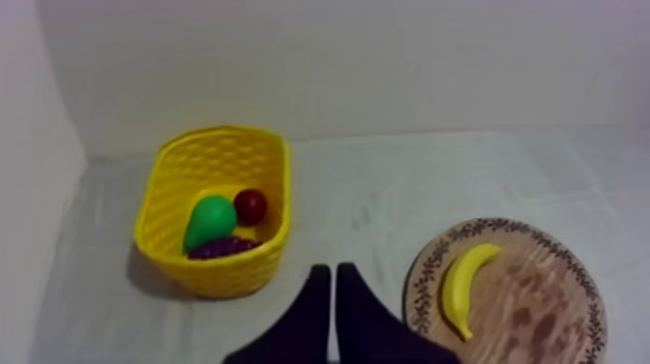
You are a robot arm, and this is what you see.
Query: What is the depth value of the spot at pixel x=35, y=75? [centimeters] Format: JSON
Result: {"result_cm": 47.6}
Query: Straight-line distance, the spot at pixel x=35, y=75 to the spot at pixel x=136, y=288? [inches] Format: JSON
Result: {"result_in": 15.9}
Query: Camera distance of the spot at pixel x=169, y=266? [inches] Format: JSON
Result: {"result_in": 15.8}
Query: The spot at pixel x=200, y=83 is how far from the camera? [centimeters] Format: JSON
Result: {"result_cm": 60.4}
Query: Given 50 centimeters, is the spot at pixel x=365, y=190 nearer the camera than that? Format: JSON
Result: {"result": false}
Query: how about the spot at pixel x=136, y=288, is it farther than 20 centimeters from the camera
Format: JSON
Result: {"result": true}
